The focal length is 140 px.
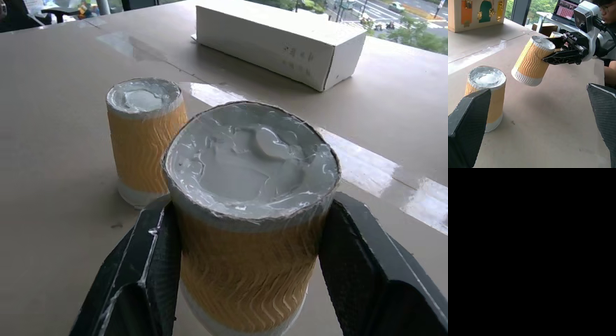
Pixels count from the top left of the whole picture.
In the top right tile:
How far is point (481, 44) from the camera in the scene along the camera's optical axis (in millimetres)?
447

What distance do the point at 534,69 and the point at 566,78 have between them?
17.9cm

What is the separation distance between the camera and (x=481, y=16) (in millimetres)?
518

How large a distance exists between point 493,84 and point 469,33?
38.0 centimetres

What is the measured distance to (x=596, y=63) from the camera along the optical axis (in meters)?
0.632

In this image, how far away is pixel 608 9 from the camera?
2.631 feet

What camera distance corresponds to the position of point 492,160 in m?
0.187

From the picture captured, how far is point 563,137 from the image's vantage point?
10.00 inches

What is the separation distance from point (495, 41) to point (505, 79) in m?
0.340

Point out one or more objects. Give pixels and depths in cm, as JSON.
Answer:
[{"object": "standing cup", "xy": [496, 101], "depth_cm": 19.9}]

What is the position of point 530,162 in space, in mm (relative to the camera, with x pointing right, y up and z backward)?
(-2, -115, -201)

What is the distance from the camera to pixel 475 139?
0.233 ft

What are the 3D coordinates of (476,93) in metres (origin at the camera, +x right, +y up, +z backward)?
(-0.034, -0.006, -0.085)

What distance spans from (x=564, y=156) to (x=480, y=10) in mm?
533

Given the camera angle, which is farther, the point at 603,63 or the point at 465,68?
the point at 603,63

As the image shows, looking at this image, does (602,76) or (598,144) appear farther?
(602,76)

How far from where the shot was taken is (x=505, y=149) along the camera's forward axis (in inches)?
8.04

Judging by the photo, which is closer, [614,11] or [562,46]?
[562,46]
